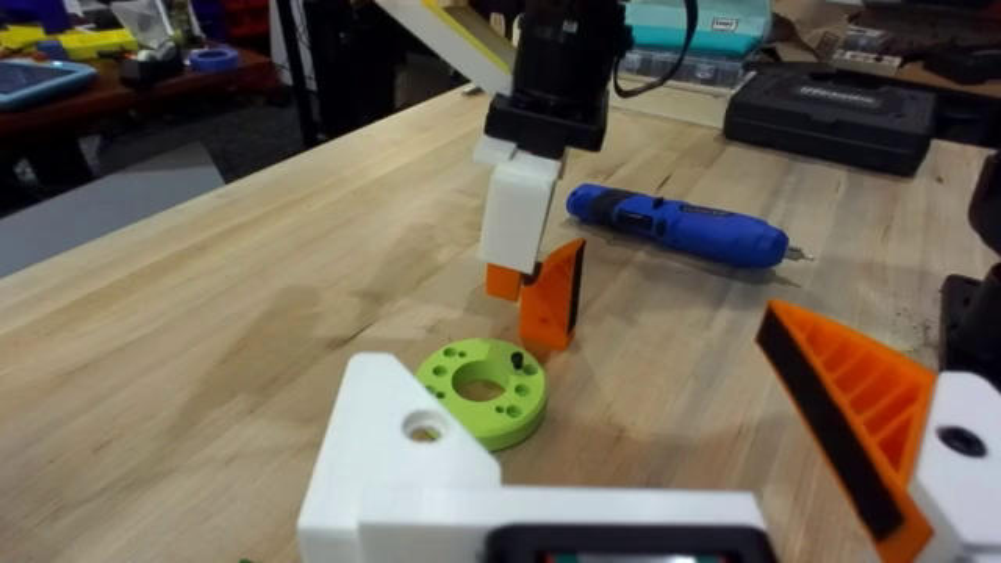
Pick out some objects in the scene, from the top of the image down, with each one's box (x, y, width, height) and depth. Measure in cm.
1. blue tape roll: [189, 47, 50, 25]; 142.8 cm
2. blue tablet: [0, 59, 97, 52]; 124.5 cm
3. black plastic case: [724, 72, 211, 105]; 67.0 cm
4. blue electric screwdriver: [566, 183, 249, 86]; 49.6 cm
5. green round plastic disc: [416, 338, 130, 112]; 38.9 cm

